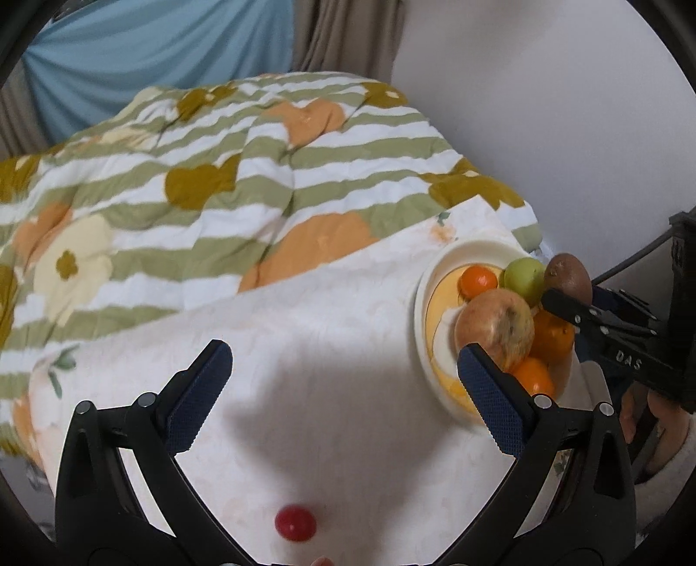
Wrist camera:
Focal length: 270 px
- the spot at <286, 145> depth from viewpoint (cm): 58.1
- the spot at <285, 450> or the spot at <329, 119> farther away: spot at <329, 119>
- the spot at <304, 153> depth (from camera) (cm): 61.9
- the spot at <456, 436> camera distance (cm): 18.5
- the spot at <433, 133> camera distance (cm): 70.4
- depth of the spot at <319, 428> (cm): 18.0
- Euclidean the spot at <304, 153>–the spot at <329, 119> (cm): 15.5
- straight-line distance the spot at <456, 436> to the spot at <285, 450> (cm): 14.4
